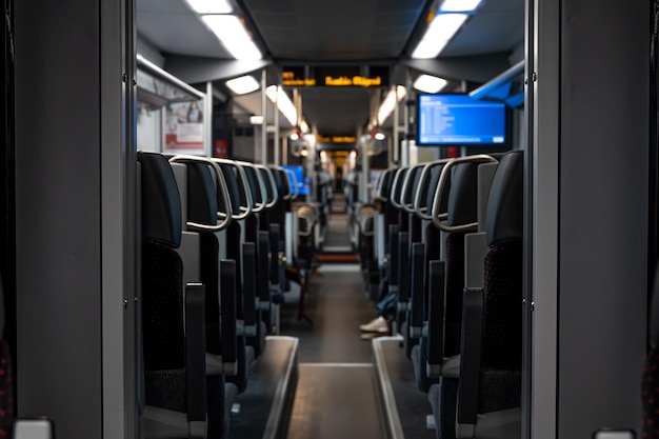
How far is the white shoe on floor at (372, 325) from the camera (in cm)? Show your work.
Endpoints: (359, 326), (389, 326)
Actual size ≈ 28.7 cm
Size in the image = 389 − 359 = 30 px
Focal length ≈ 830 px
Distance from the camera = focal length × actual size ÷ size in the image = 830 × 28.7 ÷ 30 = 794.0 cm
